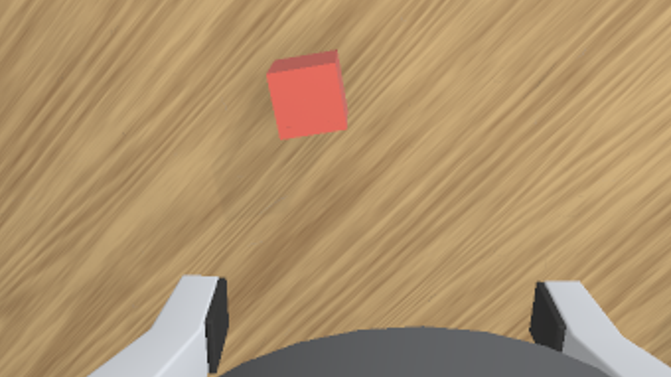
nearest fingertip candidate the spot at pixel (395, 318) vs the block = the block
